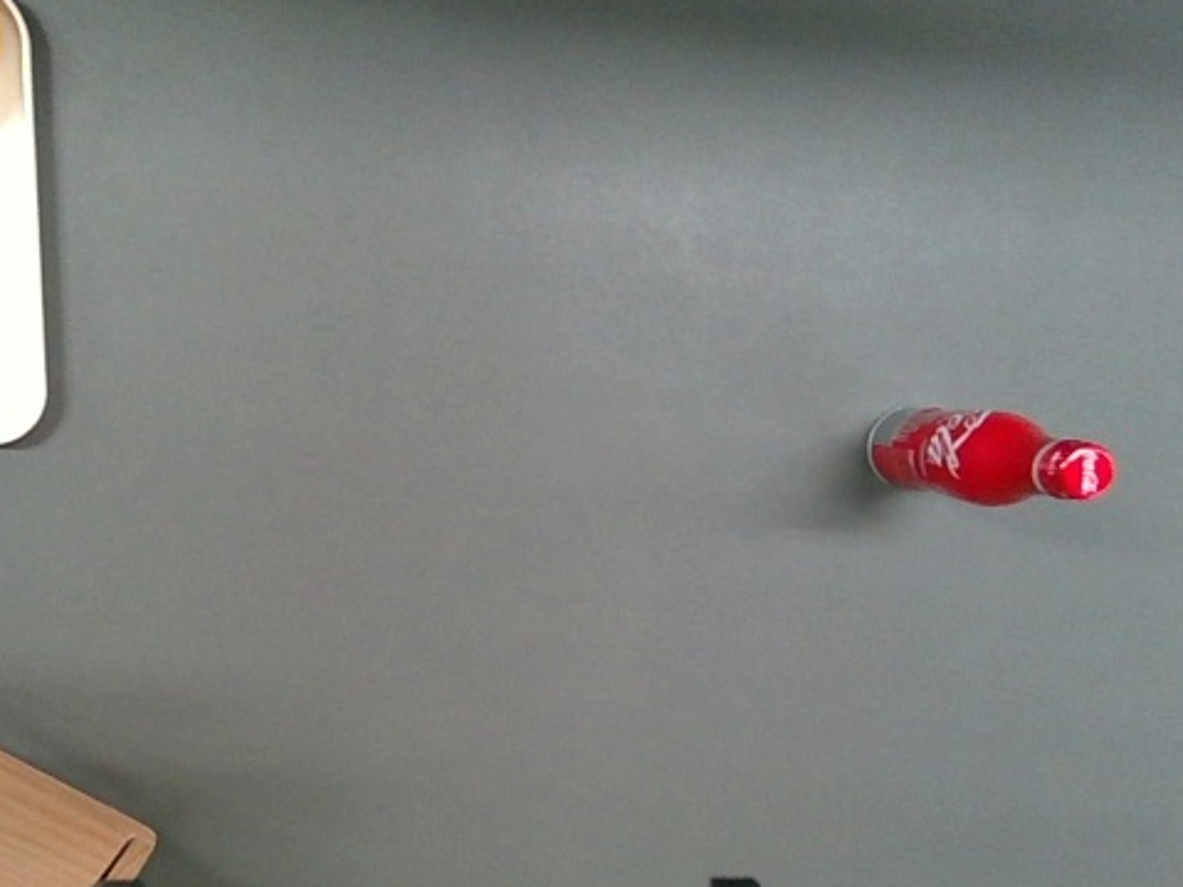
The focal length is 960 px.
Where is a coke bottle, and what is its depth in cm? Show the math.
Pixel: (991, 458)
Endpoints: (988, 505), (992, 411)
Size in pixels = sqrt((992 - 988)^2 + (505 - 411)^2) = 94 px
Physical size: about 4.9 cm
Depth = focal length * physical size / size in pixels = 960 * 4.9 / 94 = 50.0 cm
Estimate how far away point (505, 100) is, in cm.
56.3
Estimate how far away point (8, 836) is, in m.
0.525
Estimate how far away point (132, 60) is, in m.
0.552
